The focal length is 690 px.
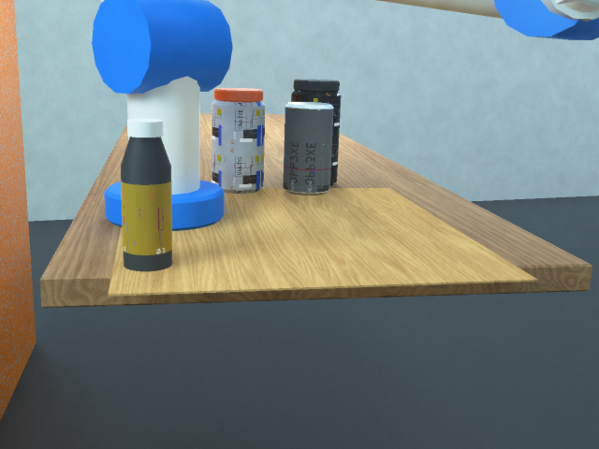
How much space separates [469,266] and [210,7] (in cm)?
39.2

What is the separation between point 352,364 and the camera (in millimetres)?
2112

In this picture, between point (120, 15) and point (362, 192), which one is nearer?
point (120, 15)

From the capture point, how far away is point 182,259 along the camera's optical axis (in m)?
0.644

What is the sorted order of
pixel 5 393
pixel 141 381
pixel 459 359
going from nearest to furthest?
pixel 5 393
pixel 141 381
pixel 459 359

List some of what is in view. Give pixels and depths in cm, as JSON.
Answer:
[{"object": "jar", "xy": [238, 139], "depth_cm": 92.0}, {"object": "bottle", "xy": [146, 198], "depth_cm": 59.0}, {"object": "can", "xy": [308, 148], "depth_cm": 92.7}]

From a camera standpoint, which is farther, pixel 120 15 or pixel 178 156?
pixel 178 156

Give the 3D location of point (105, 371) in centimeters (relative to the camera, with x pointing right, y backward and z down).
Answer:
(-56.2, -200.9, 42.7)

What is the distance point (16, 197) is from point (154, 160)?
4.939 ft

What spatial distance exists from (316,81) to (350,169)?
23.8cm

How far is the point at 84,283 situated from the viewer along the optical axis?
59.5cm

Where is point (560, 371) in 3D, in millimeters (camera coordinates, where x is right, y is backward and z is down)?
(793, -2109, 448)

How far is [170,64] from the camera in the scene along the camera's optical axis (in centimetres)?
70.7

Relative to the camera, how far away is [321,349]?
2210 millimetres

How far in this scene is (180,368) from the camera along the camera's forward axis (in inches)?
80.66

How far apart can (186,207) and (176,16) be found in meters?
0.197

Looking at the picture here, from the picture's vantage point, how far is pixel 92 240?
2.301 ft

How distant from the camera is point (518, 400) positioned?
6.308 feet
